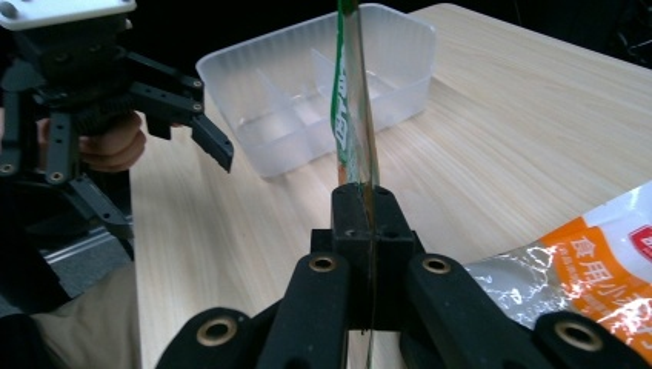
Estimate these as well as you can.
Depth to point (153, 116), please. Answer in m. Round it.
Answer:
approximately 0.24 meters
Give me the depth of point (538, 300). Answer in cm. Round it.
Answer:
approximately 19 centimeters
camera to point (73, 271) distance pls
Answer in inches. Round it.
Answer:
approximately 45 inches
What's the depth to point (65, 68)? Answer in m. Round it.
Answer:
approximately 0.20 meters
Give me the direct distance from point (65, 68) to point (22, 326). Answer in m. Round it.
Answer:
approximately 0.30 meters
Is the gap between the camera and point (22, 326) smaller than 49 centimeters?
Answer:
yes
